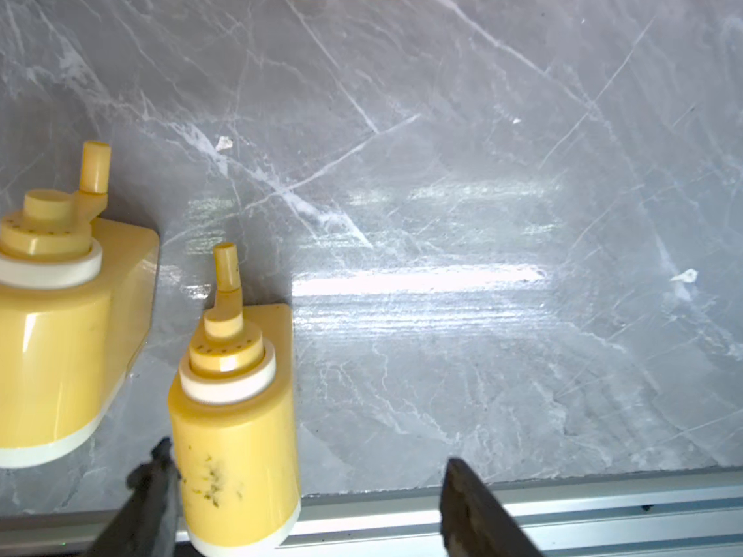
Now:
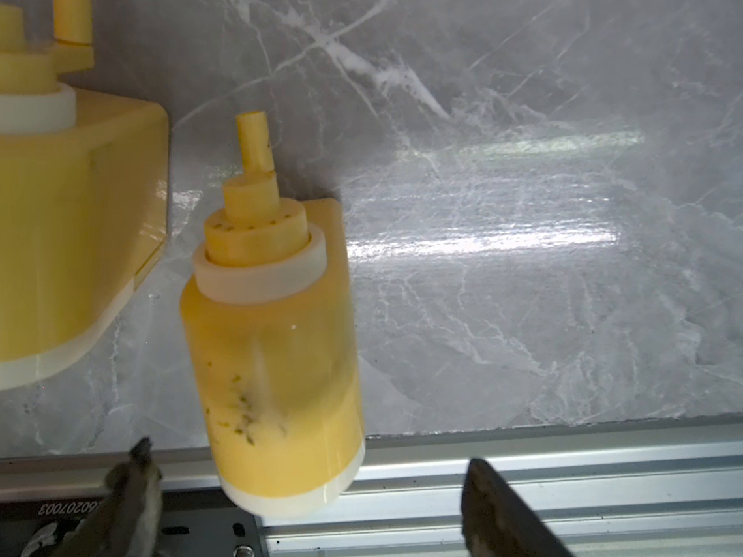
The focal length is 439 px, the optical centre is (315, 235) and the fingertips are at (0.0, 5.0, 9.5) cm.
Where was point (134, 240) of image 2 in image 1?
[130, 339]
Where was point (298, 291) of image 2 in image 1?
[257, 393]
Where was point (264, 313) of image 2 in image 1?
[231, 410]
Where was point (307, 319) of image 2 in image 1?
[261, 416]
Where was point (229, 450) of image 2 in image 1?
[199, 510]
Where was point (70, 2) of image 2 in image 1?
[95, 166]
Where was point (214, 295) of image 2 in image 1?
[195, 396]
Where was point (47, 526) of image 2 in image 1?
out of view
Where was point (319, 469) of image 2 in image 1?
[266, 525]
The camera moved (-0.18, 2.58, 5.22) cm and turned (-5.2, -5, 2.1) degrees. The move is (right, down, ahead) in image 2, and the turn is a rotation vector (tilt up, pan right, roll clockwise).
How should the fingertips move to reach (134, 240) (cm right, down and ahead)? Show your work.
In image 1: (130, 339)
Lens distortion: small, but non-square pixels can throw off triangulation
Depth ≈ 14.5 cm
Right of the camera = (x - centre x) * depth / focal length = (134 - 315) * 14.5 / 439 = -6.0 cm
Down from the camera = (y - centre y) * depth / focal length = (240 - 235) * 14.5 / 439 = 0.2 cm
From the fingertips = (right, down, depth) - fingertips = (-6.0, 0.2, 14.5) - (0.0, 5.0, 9.5) = (-6.0, -4.8, 5.0) cm
Between the fingers? no
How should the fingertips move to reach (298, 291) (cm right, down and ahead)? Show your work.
In image 1: (257, 393)
Lens distortion: small, but non-square pixels can throw off triangulation
Depth ≈ 10.6 cm
Right of the camera = (x - centre x) * depth / focal length = (298 - 315) * 10.6 / 439 = -0.4 cm
Down from the camera = (y - centre y) * depth / focal length = (291 - 235) * 10.6 / 439 = 1.4 cm
From the fingertips = (right, down, depth) - fingertips = (-0.4, 1.4, 10.6) - (0.0, 5.0, 9.5) = (-0.4, -3.6, 1.1) cm
Between the fingers? no
